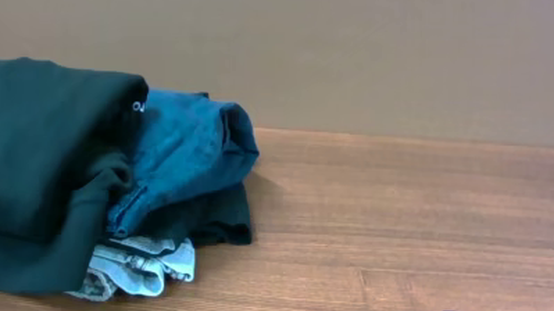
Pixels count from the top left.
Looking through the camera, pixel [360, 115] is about 62.1 cm away.
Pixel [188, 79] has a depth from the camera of 59.2 cm.
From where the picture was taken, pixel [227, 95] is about 60.2 cm away.
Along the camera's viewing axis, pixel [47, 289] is 26.0 cm out.
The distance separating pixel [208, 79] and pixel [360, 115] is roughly 20.6 cm.
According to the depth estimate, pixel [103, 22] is 55.2 cm from the camera.
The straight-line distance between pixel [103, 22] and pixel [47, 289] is 39.3 cm.
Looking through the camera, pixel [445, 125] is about 63.0 cm away.
